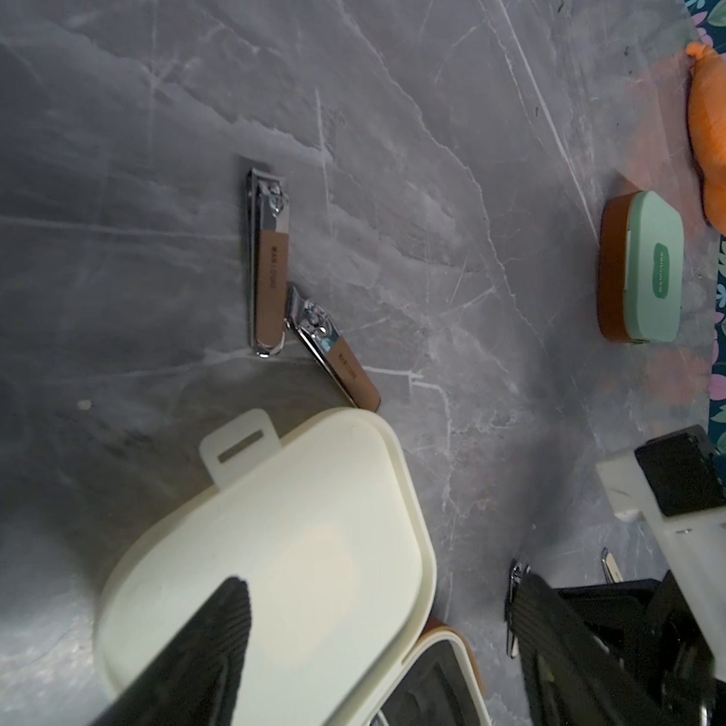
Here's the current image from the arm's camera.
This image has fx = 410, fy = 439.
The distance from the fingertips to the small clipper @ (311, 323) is 86 millimeters.
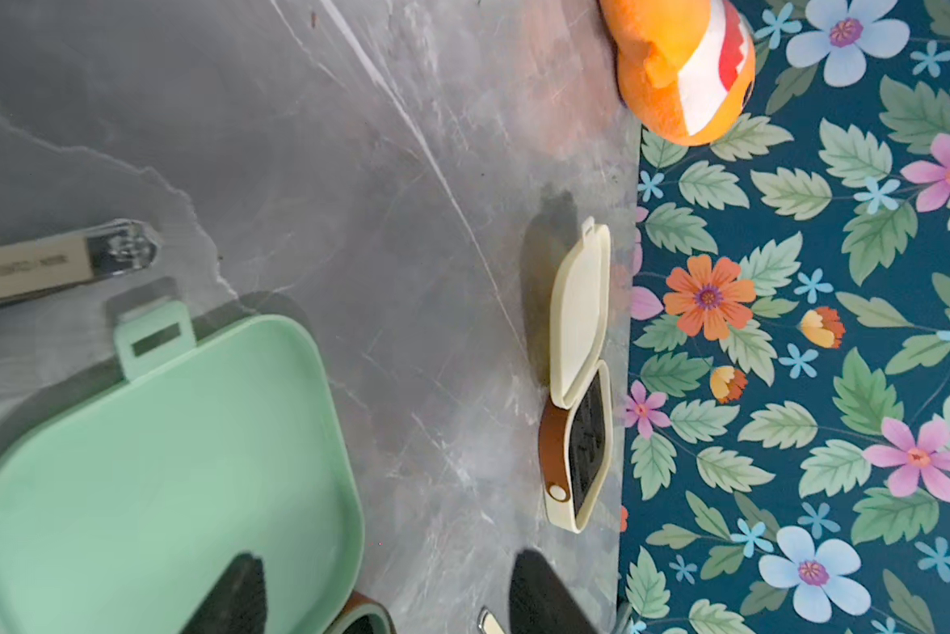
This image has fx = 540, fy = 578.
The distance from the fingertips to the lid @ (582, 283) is 302 millimeters.
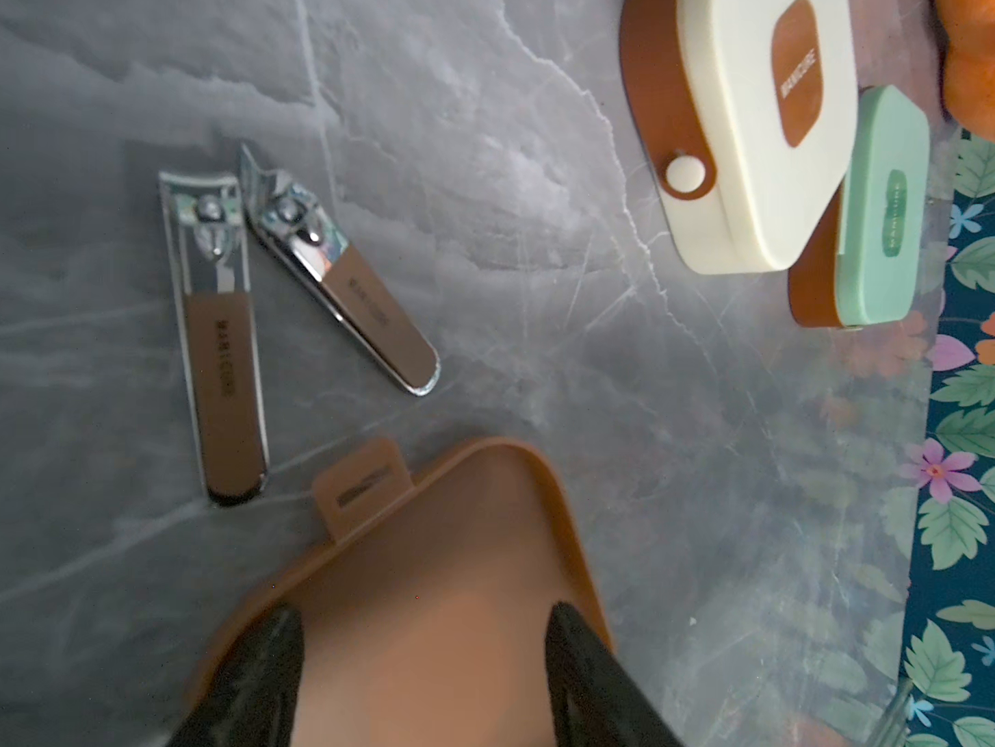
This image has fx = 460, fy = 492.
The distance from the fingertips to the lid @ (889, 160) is 294 millimeters.
